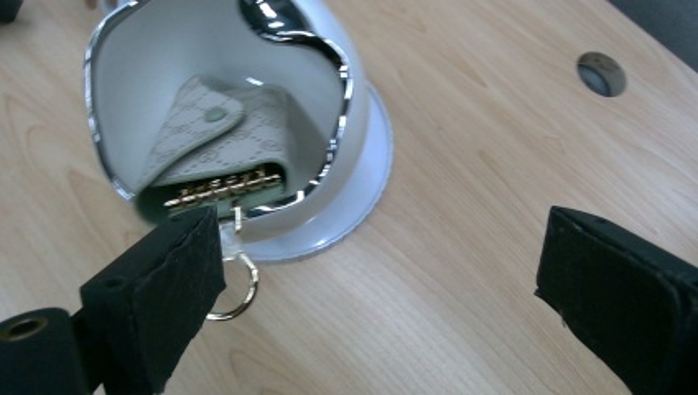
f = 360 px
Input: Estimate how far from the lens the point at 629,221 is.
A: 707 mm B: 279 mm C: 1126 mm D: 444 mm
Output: B
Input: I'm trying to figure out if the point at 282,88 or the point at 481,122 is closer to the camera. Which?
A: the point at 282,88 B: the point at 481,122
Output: A
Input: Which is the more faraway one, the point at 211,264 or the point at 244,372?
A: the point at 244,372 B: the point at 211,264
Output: A
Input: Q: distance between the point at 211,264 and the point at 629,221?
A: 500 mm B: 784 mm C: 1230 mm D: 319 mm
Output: D
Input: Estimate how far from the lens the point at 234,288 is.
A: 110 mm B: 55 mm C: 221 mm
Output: C
